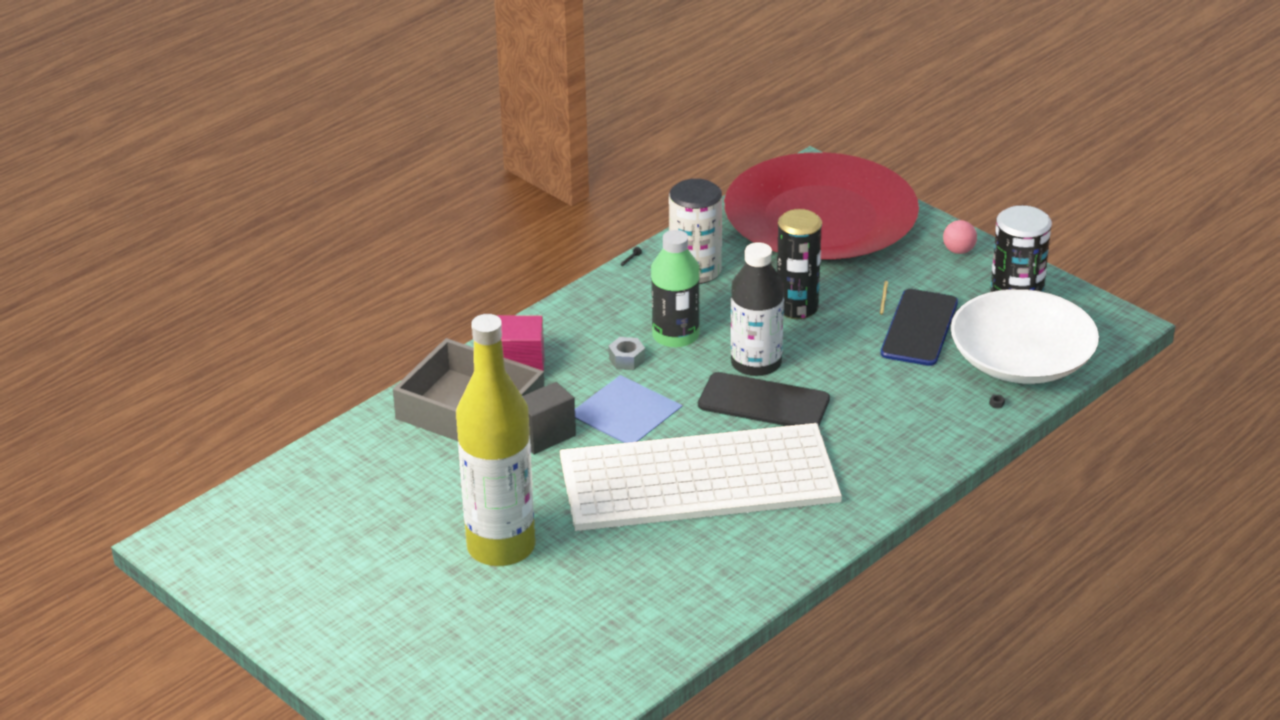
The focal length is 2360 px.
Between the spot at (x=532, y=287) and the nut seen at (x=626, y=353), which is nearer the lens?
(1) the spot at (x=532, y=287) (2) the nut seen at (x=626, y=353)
(2) the nut seen at (x=626, y=353)
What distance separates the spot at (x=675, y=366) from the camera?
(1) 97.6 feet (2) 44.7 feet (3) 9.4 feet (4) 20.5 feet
(3) 9.4 feet
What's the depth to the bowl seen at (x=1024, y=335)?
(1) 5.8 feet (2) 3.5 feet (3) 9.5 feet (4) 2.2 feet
(3) 9.5 feet
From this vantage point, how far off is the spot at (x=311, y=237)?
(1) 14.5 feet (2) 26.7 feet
(1) 14.5 feet
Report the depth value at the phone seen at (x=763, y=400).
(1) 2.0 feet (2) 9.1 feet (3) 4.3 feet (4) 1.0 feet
(2) 9.1 feet
